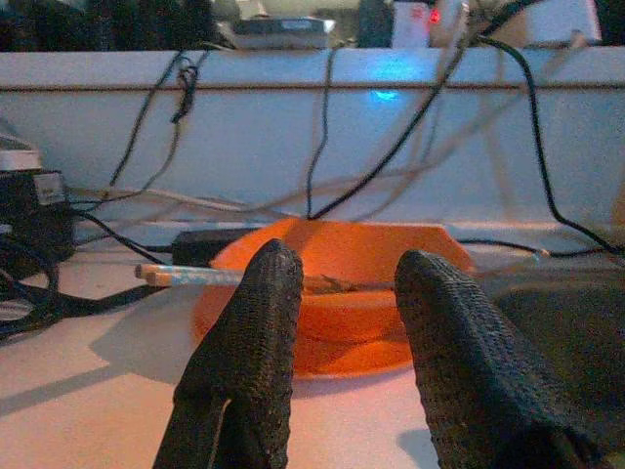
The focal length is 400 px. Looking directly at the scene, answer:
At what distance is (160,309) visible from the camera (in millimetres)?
334

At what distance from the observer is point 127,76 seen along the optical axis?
0.42 m

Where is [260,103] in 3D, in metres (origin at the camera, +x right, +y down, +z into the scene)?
(-0.065, -0.148, 0.443)

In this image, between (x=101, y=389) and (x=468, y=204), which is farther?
(x=468, y=204)

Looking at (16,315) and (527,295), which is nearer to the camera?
(16,315)

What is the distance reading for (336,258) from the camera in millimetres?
365

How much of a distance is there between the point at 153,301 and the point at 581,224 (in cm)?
48.7

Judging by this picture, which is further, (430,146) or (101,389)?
(430,146)

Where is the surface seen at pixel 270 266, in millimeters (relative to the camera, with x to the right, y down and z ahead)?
(-11, 7, 89)

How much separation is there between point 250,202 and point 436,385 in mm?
418

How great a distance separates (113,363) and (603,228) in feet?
1.74

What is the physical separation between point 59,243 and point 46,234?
0.02 metres

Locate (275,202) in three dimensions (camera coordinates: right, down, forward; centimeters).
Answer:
(-4.9, -3.8, 46.3)

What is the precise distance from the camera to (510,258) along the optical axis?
45.5cm

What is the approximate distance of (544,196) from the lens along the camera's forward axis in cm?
46.9

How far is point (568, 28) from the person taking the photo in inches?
15.14

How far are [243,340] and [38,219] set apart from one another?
17.40 inches

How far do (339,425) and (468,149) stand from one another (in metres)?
0.36

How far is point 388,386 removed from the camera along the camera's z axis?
236 mm

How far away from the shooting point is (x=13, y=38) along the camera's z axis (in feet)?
1.52

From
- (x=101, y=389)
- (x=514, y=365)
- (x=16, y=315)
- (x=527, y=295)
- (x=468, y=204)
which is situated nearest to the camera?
(x=514, y=365)

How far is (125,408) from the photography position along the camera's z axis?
8.66 inches

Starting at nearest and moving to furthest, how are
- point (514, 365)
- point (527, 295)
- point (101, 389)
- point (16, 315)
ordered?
point (514, 365), point (101, 389), point (16, 315), point (527, 295)
